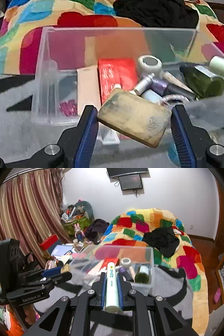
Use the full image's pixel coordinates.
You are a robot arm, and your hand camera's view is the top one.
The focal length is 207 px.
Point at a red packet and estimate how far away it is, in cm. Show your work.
Pixel: (117, 74)
Endpoints: (99, 81), (138, 77)
Span in the image = √((138 - 99)² + (81 - 77)²) = 39 px
Actual span ≈ 5.5 cm
Depth = focal length × actual span / span in the image = 207 × 5.5 / 39 = 29.2 cm
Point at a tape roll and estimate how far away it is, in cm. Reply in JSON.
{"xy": [149, 62], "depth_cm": 33.2}
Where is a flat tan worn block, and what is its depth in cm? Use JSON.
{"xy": [134, 120], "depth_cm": 11.2}
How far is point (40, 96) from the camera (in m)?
0.17
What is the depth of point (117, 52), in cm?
32.1
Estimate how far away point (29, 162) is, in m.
0.07
